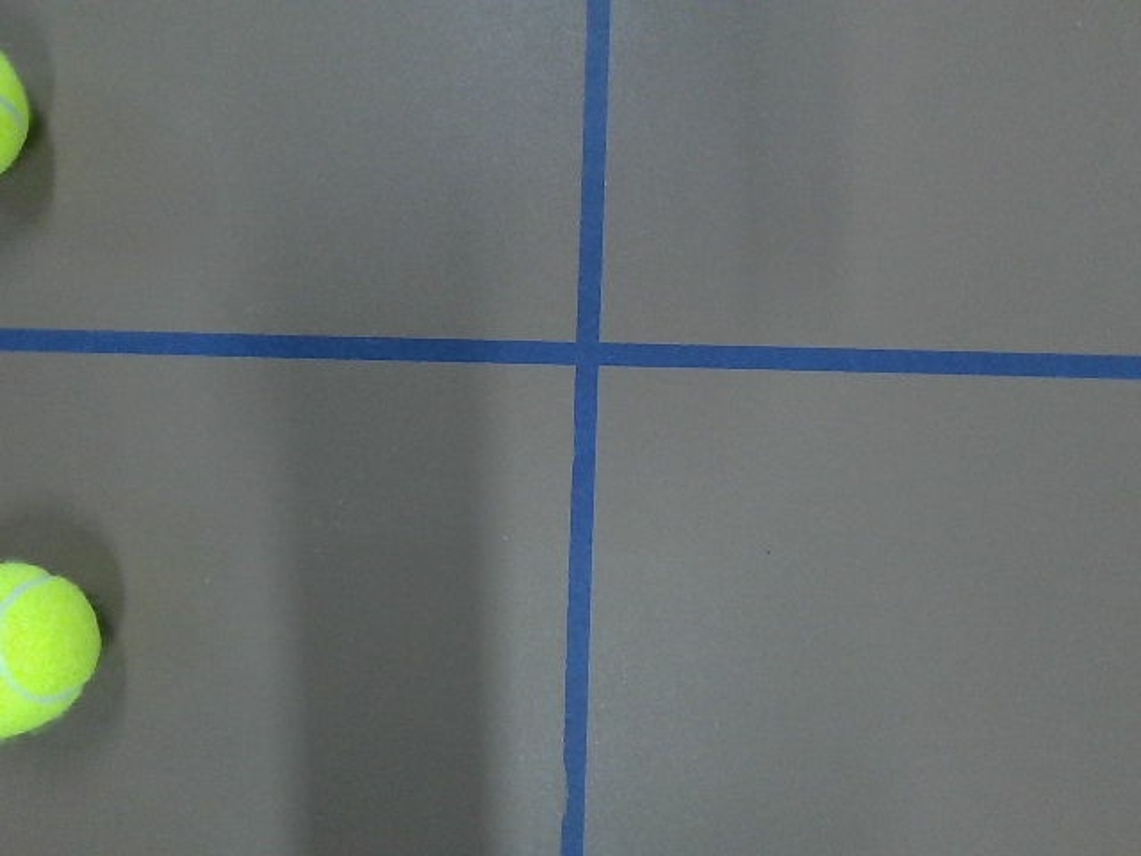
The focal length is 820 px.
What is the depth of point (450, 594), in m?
0.362
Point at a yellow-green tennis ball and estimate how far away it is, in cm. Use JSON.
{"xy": [49, 628], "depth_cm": 32.2}
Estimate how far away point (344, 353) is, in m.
0.359
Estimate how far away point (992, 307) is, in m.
0.351
